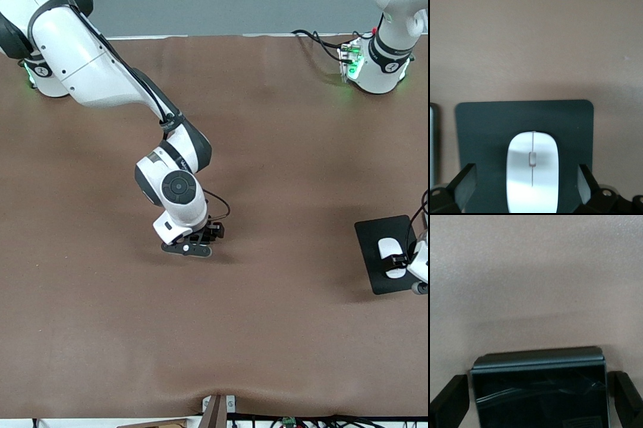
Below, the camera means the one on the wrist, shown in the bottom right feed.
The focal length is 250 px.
Q1. Q: how far are the fingertips from the phone at column 540, row 396 (meters)? Reply in plain English.
A1. Distance from the claw tips to the phone at column 540, row 396 is estimated at 0.032 meters.

